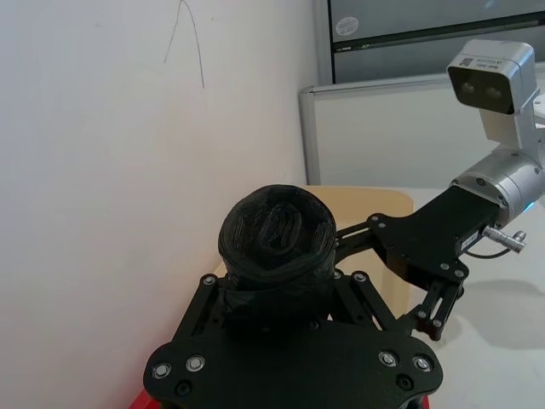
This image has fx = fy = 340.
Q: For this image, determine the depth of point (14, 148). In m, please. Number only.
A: 0.23
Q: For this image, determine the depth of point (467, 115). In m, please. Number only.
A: 0.80
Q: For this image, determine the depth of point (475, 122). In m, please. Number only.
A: 0.80
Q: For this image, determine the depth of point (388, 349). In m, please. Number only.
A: 0.12
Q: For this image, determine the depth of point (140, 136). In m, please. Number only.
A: 0.34
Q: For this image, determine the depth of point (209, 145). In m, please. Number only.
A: 0.47
